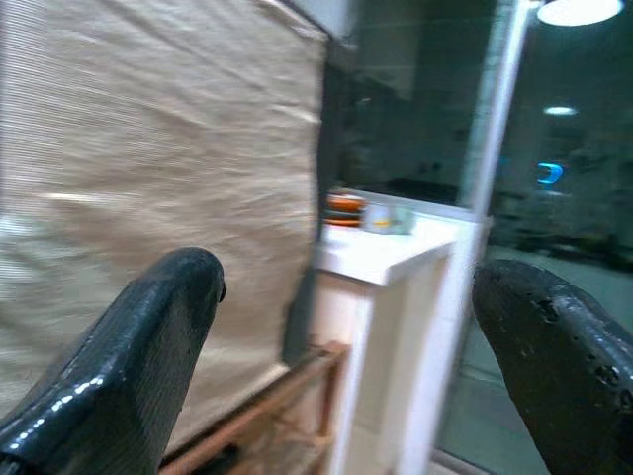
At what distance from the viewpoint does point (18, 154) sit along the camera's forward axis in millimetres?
245

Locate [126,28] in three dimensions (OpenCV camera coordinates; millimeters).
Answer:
(-129, -140, 274)

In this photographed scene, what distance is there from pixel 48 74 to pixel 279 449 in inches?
27.12

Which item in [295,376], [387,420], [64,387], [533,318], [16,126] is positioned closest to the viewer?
[64,387]

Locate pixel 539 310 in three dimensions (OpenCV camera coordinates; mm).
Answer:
(42, 14, 74)

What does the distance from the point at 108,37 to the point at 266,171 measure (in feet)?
0.62

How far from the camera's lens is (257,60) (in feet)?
1.25

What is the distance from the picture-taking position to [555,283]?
0.07m

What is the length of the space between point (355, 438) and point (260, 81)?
0.72 metres

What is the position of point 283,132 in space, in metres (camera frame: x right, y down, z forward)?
(-0.034, -0.109, 0.436)

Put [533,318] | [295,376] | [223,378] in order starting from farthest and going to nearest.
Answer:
[295,376] > [223,378] > [533,318]

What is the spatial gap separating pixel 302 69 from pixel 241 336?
31.0 centimetres

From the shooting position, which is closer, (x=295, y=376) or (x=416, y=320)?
(x=295, y=376)

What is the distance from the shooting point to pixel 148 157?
30.7 centimetres

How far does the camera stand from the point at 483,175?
104.6 centimetres

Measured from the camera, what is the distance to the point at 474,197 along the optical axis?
1.08 metres

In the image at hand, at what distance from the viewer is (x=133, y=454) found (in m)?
0.06

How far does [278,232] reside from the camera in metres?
0.46

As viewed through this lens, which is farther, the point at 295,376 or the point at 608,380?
the point at 295,376

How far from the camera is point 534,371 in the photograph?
0.08 metres

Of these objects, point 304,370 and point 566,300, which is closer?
point 566,300

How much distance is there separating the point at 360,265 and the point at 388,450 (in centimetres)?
65.5

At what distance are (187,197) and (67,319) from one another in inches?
5.04
